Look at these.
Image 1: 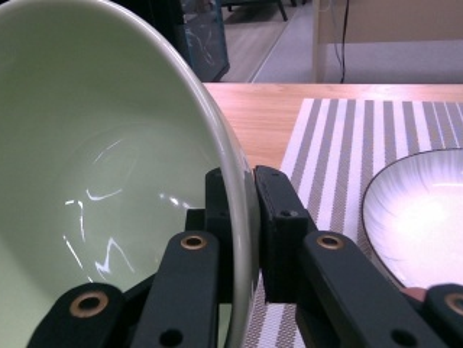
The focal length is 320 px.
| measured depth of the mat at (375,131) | 0.38 metres |
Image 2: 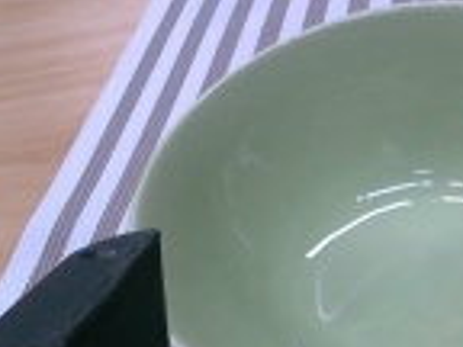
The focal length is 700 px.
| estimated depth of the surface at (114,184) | 0.32 metres |
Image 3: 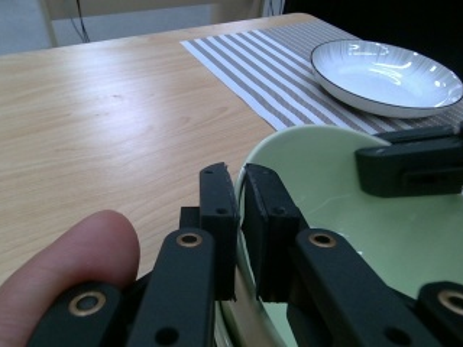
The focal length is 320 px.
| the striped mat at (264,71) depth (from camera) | 0.44 metres |
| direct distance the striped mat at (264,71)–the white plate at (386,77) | 0.17 metres |
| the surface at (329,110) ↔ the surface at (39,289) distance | 0.37 metres |
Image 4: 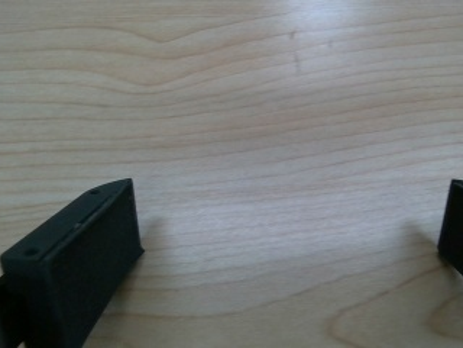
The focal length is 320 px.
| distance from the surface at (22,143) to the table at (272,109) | 0.09 metres |
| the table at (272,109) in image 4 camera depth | 0.12 metres |
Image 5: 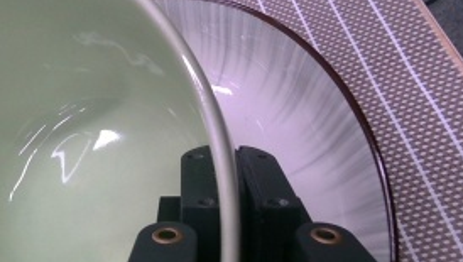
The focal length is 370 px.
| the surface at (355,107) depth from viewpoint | 0.11 metres |
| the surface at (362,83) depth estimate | 0.14 metres |
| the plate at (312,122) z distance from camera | 0.12 metres |
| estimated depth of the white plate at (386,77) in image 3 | 0.45 metres |
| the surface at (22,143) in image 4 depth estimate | 0.12 metres |
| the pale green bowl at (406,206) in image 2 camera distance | 0.22 metres |
